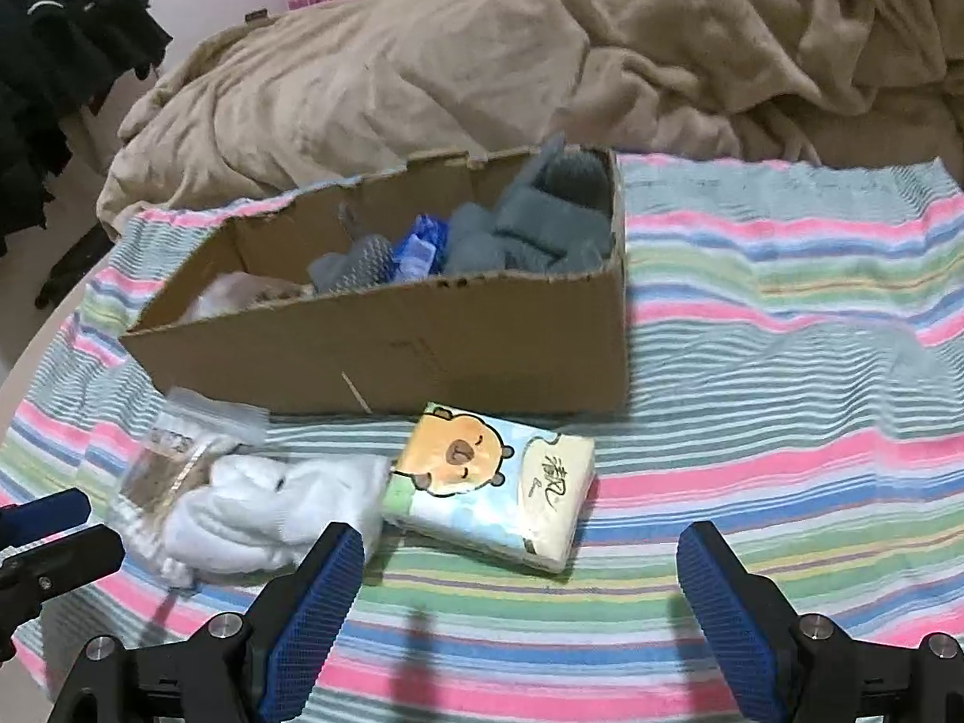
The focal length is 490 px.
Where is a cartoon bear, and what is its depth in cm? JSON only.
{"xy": [455, 453], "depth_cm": 16.2}
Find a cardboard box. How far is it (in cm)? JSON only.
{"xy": [489, 343], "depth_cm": 16.5}
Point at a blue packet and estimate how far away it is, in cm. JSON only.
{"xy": [419, 254], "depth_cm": 20.7}
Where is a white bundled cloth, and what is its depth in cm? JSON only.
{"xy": [257, 514], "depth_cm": 15.2}
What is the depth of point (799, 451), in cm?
16.4
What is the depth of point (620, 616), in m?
0.143
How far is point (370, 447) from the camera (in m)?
0.196
